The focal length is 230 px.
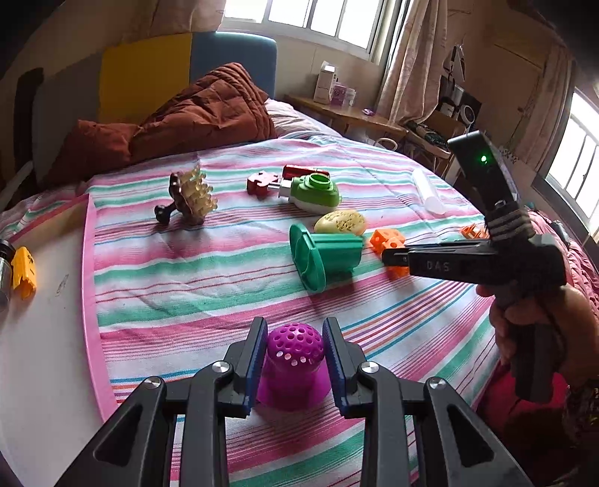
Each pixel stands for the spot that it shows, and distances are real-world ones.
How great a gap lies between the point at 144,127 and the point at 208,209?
27.7cm

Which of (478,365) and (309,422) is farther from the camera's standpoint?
(478,365)

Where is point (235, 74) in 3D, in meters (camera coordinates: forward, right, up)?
(0.447, -0.157, 0.499)

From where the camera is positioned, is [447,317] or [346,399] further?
[447,317]

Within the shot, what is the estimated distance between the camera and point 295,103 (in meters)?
0.992

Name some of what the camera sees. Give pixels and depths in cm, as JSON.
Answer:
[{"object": "purple perforated dome", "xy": [294, 360], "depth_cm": 10.1}]

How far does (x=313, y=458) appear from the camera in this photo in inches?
4.01

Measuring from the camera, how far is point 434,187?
0.413 meters

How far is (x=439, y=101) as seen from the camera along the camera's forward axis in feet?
4.858

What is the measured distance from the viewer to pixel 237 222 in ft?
0.823

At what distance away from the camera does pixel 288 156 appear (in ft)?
1.326

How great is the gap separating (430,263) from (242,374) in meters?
0.136

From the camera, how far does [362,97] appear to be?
1286 millimetres

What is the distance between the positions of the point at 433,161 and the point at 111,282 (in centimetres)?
216.0

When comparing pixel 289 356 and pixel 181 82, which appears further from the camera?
pixel 181 82

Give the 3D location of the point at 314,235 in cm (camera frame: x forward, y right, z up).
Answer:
(20.2, 1.8, 2.3)

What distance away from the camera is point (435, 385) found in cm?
5.9

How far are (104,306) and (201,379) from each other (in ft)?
0.480
